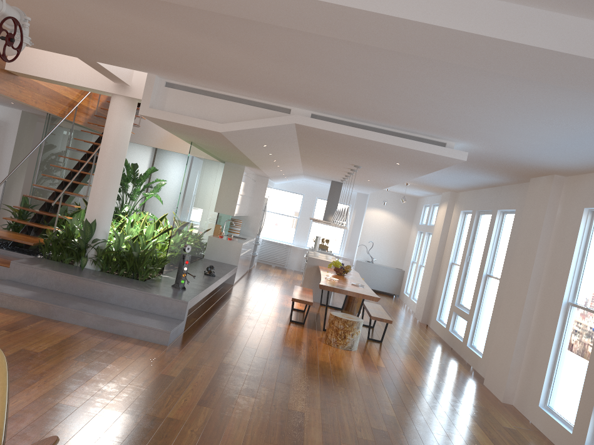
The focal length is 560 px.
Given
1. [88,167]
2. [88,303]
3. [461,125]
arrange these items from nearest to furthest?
[461,125]
[88,303]
[88,167]

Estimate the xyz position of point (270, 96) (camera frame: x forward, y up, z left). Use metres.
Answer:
(5.53, 1.26, 0.27)

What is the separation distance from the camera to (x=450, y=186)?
1018 centimetres

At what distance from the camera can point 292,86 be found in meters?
4.86

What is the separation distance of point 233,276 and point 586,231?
6.48 m

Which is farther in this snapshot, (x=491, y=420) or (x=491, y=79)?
(x=491, y=420)

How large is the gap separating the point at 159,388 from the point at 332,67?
2.85 metres

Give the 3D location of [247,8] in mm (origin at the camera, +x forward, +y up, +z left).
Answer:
(2904, 1125, 260)

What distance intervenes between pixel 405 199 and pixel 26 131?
24.8 ft

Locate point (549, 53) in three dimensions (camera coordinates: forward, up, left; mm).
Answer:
(2608, 794, -1187)

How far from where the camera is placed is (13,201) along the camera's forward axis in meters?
10.6

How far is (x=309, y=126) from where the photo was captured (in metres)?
5.74

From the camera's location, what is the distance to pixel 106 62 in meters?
5.67

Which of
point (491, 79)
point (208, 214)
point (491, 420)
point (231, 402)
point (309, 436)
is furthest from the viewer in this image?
point (208, 214)

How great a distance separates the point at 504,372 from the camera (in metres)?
6.58

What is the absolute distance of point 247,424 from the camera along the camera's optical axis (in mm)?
4184

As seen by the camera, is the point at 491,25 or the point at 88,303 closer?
the point at 491,25

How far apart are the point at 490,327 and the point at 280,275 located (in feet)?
22.5

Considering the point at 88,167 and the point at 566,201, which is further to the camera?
the point at 88,167

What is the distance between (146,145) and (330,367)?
22.2 feet

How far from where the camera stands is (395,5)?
2573mm

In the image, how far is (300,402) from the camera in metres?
4.93

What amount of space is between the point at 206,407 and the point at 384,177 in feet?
19.5
